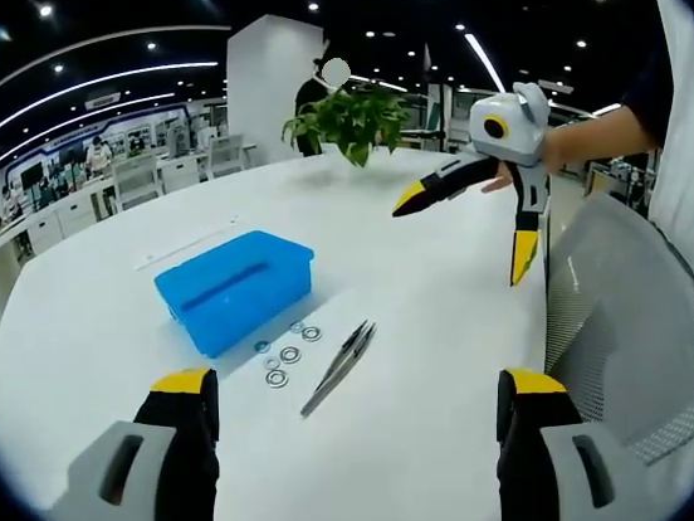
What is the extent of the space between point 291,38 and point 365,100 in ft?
10.38

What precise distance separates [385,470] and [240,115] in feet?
12.89

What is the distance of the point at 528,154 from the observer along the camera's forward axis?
0.647 feet

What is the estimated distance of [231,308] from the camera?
23.0cm

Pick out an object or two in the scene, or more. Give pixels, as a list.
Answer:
- grey mesh chair (641, 317)

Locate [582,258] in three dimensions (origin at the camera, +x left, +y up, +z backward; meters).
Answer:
(-0.384, 0.000, -0.305)

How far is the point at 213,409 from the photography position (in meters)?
0.08

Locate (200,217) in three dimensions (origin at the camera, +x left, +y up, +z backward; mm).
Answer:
(368, 106, -587)

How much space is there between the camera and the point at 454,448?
0.15 meters

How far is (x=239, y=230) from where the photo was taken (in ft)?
1.64

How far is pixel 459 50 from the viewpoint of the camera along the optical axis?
3.35m

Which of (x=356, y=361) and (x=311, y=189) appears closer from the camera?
(x=356, y=361)

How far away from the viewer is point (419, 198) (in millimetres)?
287

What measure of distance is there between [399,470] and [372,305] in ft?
0.62

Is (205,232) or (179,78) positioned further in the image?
(179,78)

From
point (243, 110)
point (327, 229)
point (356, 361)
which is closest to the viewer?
point (356, 361)

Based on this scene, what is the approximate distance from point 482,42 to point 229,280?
5.01 meters

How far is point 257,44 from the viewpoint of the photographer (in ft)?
8.03
